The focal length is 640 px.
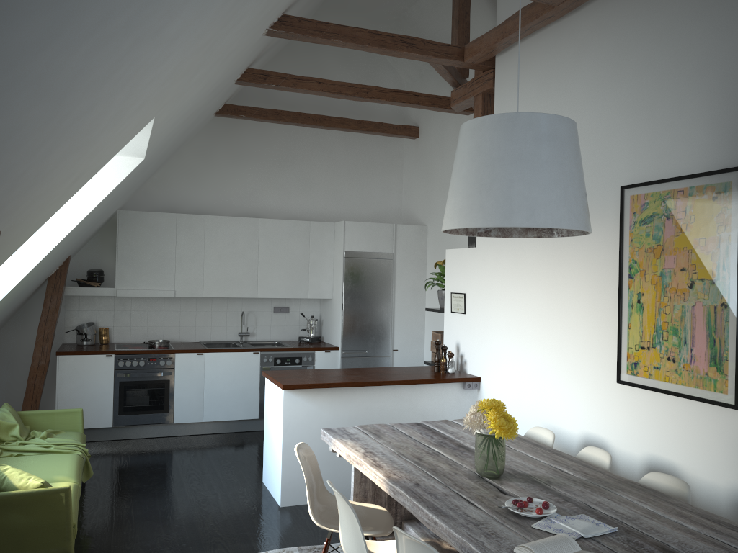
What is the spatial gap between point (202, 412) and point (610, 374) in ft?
14.4

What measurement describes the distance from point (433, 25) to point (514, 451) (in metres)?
5.21

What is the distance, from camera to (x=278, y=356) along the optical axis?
7.04 metres

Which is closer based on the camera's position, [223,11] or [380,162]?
[223,11]

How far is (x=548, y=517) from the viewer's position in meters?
2.52

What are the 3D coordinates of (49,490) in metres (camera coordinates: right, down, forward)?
(-1.62, 1.09, 3.24)

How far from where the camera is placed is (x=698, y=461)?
3319 millimetres

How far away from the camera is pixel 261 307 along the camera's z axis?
773 centimetres

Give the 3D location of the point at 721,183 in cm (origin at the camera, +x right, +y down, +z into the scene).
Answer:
(176, -46, 319)

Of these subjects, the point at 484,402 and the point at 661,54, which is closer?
the point at 484,402

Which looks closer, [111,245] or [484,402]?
[484,402]

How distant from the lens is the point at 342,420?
16.1 feet

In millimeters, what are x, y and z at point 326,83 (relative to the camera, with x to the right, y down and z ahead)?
(-406, -1858, 6158)

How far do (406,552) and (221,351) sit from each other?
4.77 meters

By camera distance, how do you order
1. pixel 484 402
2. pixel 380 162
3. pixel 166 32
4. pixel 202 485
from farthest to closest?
pixel 380 162, pixel 202 485, pixel 484 402, pixel 166 32

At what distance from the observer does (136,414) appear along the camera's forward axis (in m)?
6.52

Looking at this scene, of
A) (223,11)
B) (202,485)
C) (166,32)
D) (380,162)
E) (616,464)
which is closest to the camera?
(166,32)

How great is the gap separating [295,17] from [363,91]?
5.56 feet

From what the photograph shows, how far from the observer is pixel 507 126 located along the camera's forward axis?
2791 mm

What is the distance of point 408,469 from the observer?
314cm

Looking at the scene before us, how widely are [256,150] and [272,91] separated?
0.76 meters

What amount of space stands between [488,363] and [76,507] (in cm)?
313

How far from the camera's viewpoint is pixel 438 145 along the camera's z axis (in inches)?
295
